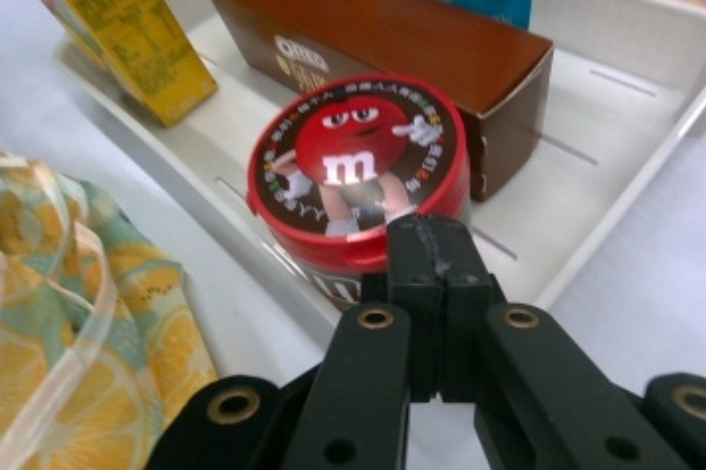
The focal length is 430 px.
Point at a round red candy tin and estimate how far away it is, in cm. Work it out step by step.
Pixel: (359, 163)
Edge pixels: (275, 239), (449, 104)
Size in the image = √((449 − 275)² + (239 − 104)²) = 220 px
Physical size ≈ 5.9 cm
Distance = focal length × physical size ÷ size in the image = 430 × 5.9 ÷ 220 = 11.5 cm
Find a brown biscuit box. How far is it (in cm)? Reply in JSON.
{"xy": [312, 42], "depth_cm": 19.3}
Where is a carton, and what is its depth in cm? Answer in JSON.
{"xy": [127, 34], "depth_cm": 21.4}
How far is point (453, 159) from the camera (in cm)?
9.9
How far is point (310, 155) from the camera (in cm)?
12.6
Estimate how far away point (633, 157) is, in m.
0.20
